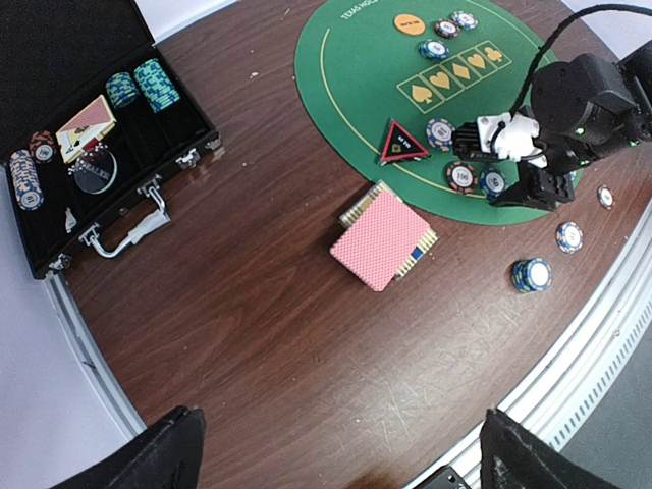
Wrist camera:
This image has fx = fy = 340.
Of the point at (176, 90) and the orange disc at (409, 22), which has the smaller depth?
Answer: the point at (176, 90)
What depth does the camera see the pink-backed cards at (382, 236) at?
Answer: 343 mm
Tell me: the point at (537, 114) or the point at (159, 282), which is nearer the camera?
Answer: the point at (537, 114)
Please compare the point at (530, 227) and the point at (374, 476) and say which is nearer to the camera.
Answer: the point at (374, 476)
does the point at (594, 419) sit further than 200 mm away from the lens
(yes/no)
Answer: yes
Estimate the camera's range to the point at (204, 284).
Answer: 357 mm
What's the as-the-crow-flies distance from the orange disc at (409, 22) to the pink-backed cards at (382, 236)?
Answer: 373 mm
